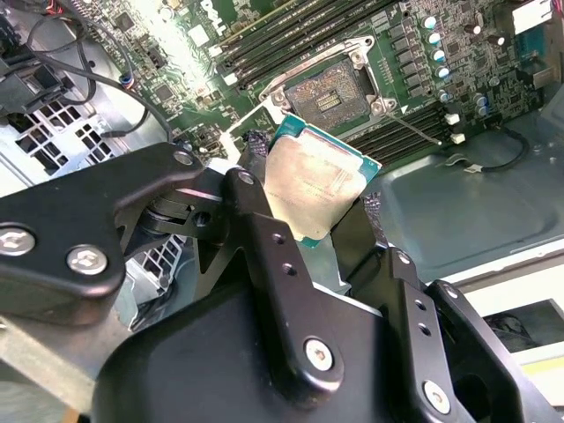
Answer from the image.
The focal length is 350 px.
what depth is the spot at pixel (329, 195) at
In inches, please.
5.8 inches
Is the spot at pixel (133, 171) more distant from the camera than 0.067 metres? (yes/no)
yes
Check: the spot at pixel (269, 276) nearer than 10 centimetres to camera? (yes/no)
yes
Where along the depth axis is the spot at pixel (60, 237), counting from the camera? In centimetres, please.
6.2 centimetres
